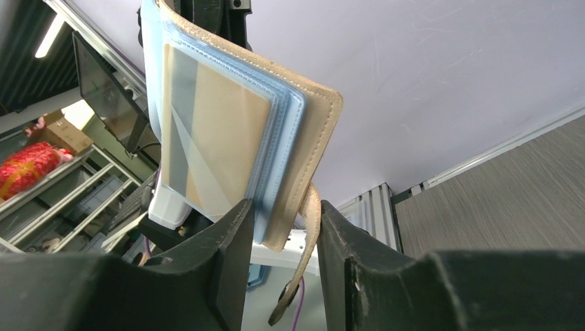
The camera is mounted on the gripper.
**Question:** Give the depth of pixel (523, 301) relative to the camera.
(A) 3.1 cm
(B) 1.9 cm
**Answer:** A

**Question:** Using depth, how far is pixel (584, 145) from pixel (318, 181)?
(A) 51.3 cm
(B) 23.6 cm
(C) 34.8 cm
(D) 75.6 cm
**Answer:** A

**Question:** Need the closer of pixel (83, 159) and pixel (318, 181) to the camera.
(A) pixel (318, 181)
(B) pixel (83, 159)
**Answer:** A

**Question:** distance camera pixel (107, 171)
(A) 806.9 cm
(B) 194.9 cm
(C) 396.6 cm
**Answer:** C

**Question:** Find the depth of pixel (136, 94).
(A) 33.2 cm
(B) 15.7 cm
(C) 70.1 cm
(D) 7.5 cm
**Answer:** C

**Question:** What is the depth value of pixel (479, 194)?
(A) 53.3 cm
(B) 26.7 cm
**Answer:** A

